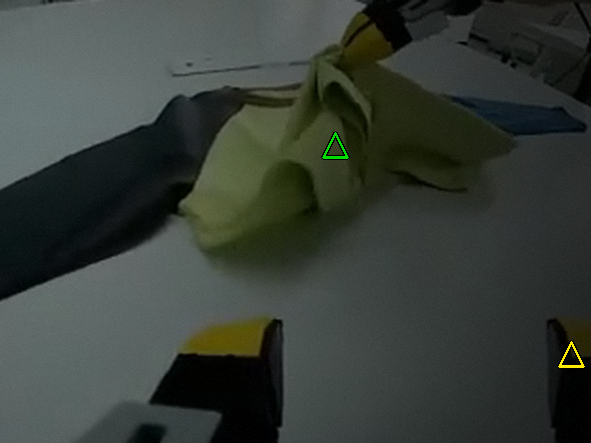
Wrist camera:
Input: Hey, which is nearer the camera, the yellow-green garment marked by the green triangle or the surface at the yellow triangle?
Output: The surface at the yellow triangle.
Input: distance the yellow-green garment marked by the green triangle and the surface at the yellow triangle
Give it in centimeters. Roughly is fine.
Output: ~21cm.
